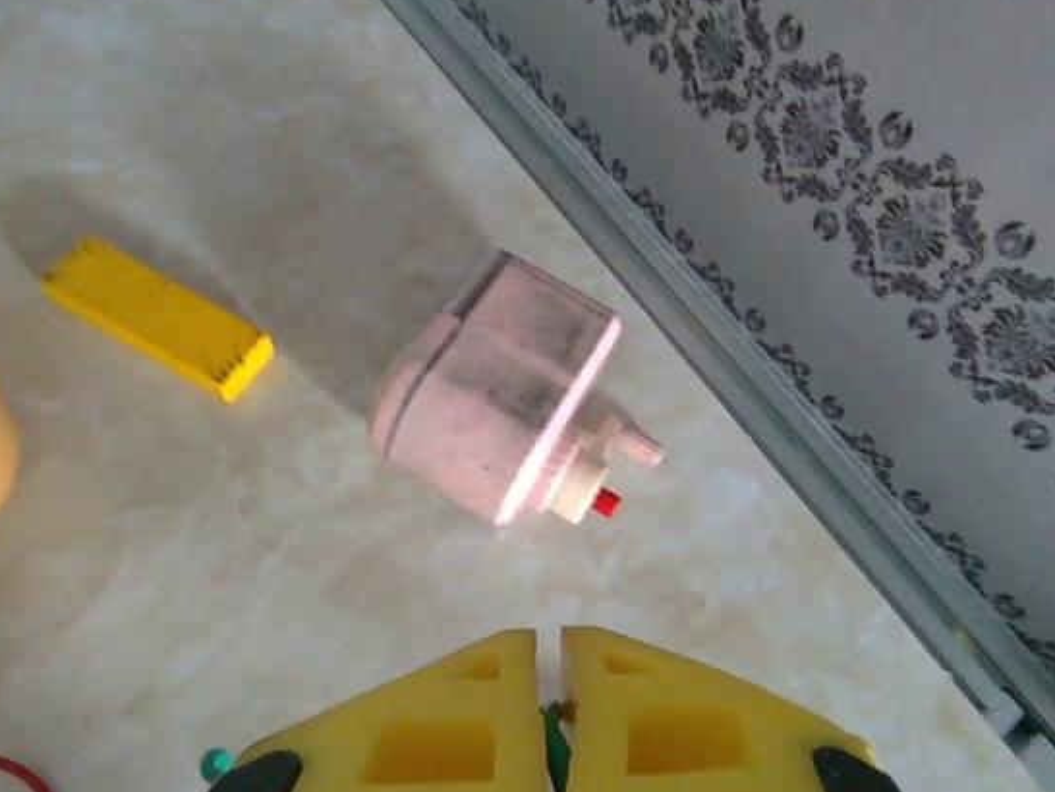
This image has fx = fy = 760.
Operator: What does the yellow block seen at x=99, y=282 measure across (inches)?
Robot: 1.2 in
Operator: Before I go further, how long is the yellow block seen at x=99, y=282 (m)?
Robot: 0.093 m
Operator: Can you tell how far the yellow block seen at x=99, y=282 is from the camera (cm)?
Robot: 30.4 cm
